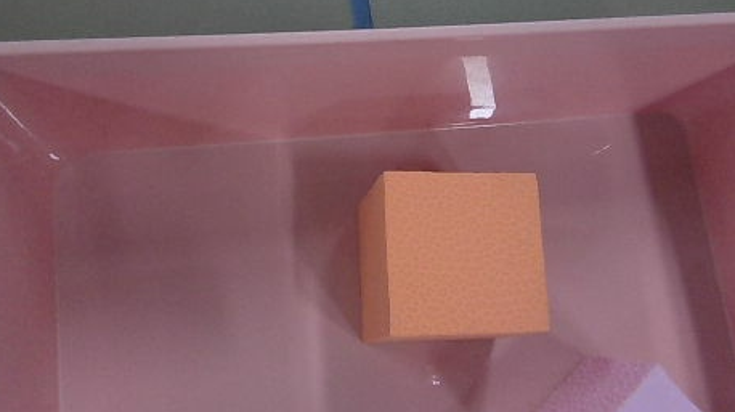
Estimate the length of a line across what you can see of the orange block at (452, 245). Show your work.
True size ≈ 6.1 cm
Opposite edges: (451, 173), (455, 337)
Size in pixels = √((455 - 451)² + (337 - 173)²) = 164 px
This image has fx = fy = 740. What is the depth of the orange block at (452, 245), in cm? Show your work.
Depth = focal length · true size / size in pixels = 740 · 6.1 / 164 = 27.5 cm
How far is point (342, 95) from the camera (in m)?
0.30
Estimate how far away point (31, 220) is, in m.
0.29
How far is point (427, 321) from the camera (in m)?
0.27
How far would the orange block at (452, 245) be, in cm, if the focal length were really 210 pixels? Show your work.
Depth = focal length · true size / size in pixels = 210 · 6.1 / 164 = 7.8 cm
